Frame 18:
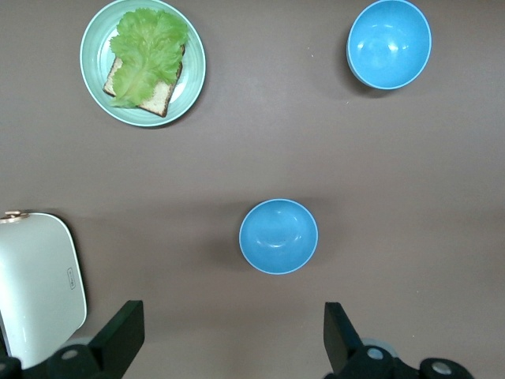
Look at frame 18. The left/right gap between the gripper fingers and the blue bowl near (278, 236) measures 52mm to the right.
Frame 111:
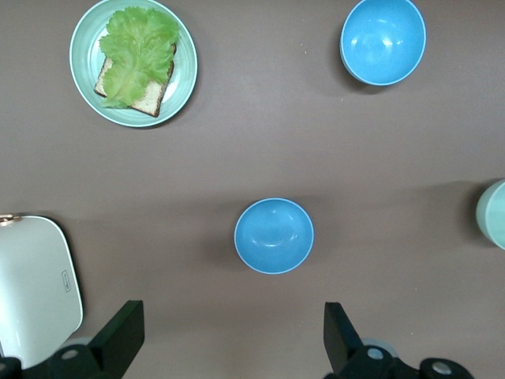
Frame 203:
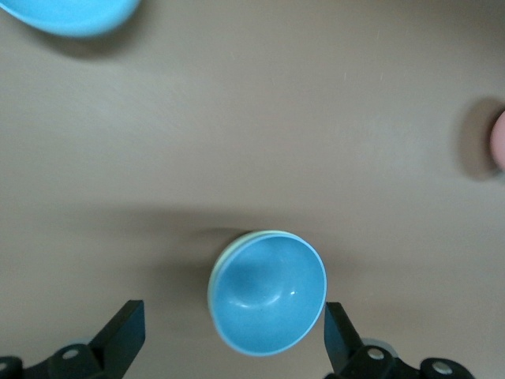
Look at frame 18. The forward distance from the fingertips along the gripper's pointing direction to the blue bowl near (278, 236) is 395mm.
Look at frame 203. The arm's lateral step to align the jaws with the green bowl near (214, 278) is 34mm to the left.
